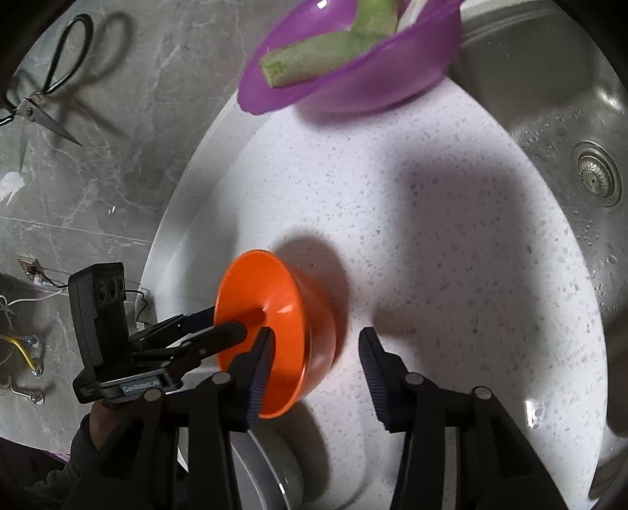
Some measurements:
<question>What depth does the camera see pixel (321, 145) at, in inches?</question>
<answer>About 7.9 inches</answer>
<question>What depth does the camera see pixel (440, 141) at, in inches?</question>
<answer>About 4.9 inches</answer>
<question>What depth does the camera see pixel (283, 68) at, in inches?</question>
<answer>About 4.6 inches</answer>
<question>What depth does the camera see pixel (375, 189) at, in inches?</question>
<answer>About 6.2 inches</answer>
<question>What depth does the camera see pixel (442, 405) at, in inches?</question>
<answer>About 2.4 inches</answer>
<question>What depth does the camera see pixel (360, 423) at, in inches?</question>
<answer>About 5.5 inches</answer>
